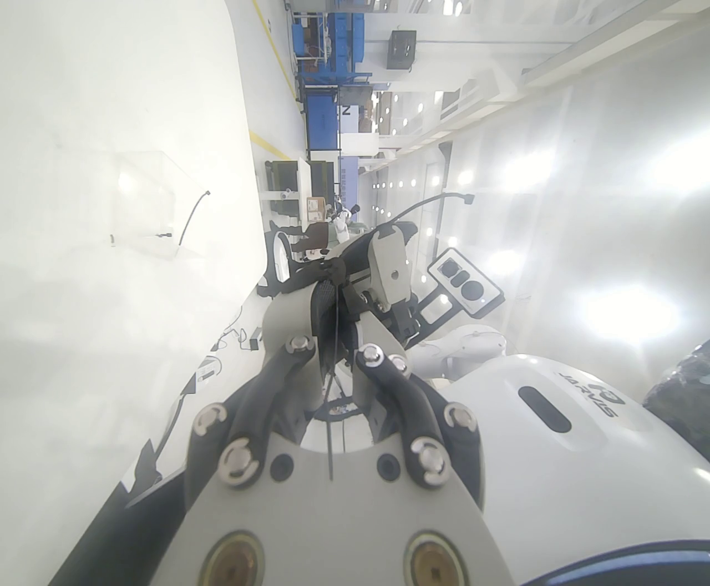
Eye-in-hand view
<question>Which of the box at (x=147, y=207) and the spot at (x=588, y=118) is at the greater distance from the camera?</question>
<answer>spot at (x=588, y=118)</answer>
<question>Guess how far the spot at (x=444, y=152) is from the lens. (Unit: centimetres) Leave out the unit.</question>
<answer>552.0</answer>
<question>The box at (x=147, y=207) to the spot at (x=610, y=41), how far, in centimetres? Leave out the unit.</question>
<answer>530.1</answer>
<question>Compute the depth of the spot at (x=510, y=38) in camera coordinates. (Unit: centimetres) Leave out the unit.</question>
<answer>401.9</answer>
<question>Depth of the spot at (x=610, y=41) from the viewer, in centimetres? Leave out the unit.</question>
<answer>299.8</answer>
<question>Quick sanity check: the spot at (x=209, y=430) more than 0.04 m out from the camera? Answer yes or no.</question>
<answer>Yes.</answer>
